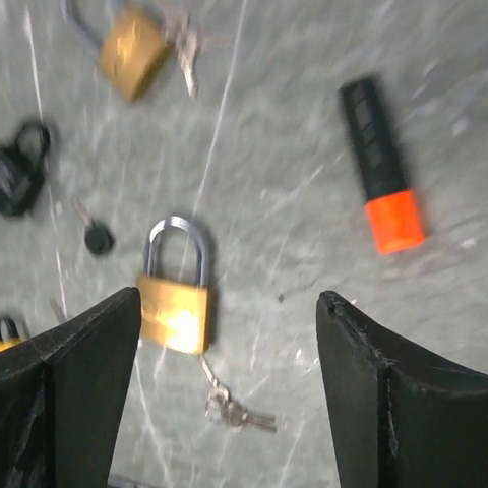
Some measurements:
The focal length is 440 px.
Input: If the camera were pointing due north, would the black padlock at <11, 178> be east or west of the yellow padlock at <176, 300>?
Output: West
Input: Suppose the gripper grabbed at its current spot and missed the black padlock at <11, 178>; from the camera's view, was the miss to the right or left of the black padlock at <11, 178>?
Output: Right
